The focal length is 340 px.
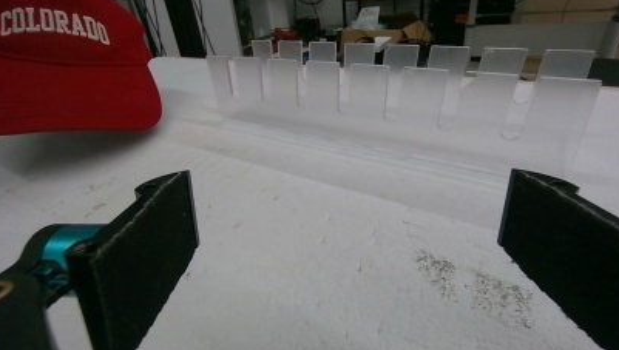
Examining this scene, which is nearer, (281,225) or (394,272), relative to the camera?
(394,272)

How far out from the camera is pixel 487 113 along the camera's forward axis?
0.20 meters

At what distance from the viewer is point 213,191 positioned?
0.779ft

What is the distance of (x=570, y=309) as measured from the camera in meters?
0.07

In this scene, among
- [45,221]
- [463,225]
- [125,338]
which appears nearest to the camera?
[125,338]

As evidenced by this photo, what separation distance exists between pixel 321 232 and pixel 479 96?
12.4cm

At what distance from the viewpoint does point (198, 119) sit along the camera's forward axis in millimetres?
358

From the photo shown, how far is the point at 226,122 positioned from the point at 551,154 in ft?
0.90

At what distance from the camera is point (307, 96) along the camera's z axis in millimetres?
273

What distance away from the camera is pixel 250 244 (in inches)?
7.47

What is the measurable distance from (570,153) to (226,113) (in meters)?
0.29

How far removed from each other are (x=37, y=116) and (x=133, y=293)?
10.46 inches

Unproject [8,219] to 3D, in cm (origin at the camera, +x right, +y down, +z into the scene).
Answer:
(-21.1, 3.1, 23.5)

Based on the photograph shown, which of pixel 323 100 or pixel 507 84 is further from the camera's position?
pixel 323 100

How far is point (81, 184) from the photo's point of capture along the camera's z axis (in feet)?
0.88

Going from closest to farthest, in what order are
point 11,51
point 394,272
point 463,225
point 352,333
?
point 352,333 < point 394,272 < point 463,225 < point 11,51

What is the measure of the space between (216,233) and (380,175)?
115mm

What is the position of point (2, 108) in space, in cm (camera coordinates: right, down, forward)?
(-22.2, -4.8, 24.1)

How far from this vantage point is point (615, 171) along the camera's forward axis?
0.21 metres

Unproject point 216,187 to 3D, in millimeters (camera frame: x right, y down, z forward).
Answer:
(-67, 9, 242)

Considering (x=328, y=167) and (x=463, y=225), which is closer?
(x=463, y=225)

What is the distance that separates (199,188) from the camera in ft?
0.80

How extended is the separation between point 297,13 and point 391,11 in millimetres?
1017
